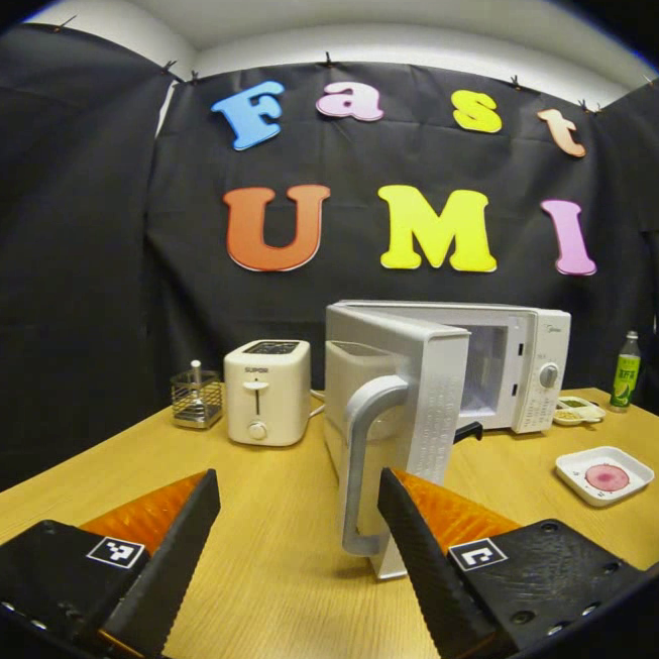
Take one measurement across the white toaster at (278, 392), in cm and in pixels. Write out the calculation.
True size ≈ 12.2 cm
Opposite edges: (226, 392), (309, 392)
Size in the image = 309 − 226 = 83 px
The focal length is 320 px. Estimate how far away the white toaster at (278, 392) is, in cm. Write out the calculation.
Depth = focal length × true size / size in the image = 320 × 12.2 / 83 = 47.0 cm
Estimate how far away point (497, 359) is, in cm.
48.7
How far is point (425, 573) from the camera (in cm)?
6.9
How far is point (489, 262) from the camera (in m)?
0.788
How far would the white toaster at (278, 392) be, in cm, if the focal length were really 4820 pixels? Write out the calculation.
Depth = focal length × true size / size in the image = 4820 × 12.2 / 83 = 708.5 cm
